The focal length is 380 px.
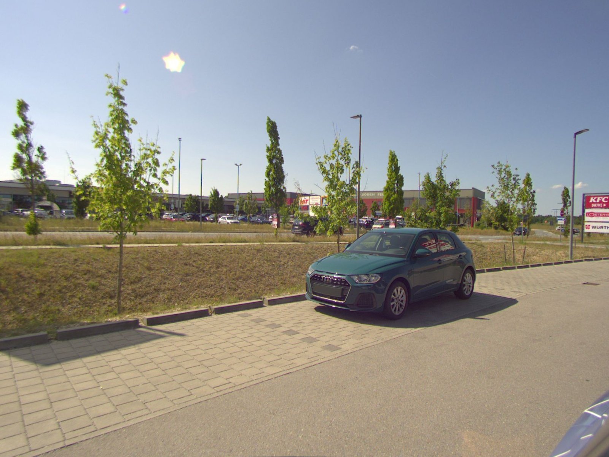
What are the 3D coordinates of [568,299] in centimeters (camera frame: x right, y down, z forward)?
(524, 137, 770)

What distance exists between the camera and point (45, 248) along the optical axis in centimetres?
1181

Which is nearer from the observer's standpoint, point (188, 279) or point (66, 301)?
point (66, 301)

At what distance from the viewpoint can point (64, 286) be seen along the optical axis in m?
10.3

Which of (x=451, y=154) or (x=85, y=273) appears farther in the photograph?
(x=451, y=154)

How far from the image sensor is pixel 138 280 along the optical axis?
1177cm

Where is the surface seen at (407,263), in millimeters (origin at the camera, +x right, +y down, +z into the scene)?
(1701, 555, 6285)

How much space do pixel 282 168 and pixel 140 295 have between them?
13.8 metres

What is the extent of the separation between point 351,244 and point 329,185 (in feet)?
22.4

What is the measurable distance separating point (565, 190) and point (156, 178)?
5300 centimetres

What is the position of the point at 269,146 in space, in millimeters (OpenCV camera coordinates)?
(-2163, -4907, 23245)

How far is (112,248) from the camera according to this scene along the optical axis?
13.0 metres

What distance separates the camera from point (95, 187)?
29.2 feet

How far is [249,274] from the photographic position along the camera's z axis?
14605mm

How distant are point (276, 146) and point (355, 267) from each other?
18.5m

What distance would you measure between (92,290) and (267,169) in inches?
557

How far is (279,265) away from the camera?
52.9 ft

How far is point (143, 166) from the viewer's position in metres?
9.93

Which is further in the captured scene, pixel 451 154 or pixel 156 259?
pixel 451 154

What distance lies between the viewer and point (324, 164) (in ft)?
48.2

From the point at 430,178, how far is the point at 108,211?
1453cm

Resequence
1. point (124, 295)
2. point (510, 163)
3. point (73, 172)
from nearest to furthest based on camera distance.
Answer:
1. point (73, 172)
2. point (124, 295)
3. point (510, 163)

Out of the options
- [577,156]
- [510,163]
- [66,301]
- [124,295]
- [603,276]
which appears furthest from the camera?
[510,163]
